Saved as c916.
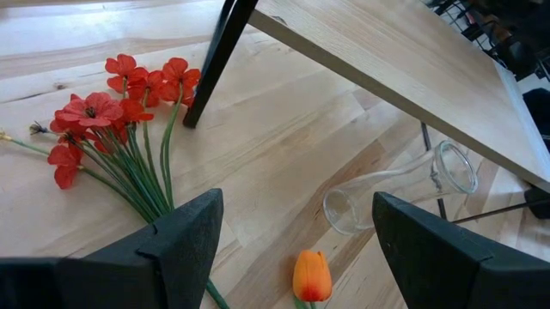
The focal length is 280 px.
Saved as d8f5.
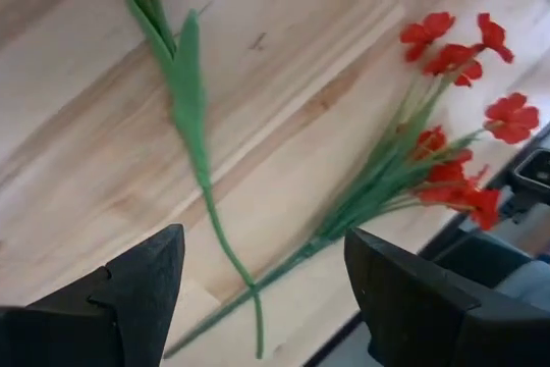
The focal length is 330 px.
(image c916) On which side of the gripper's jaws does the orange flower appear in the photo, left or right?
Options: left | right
left

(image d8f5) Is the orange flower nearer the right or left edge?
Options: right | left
right

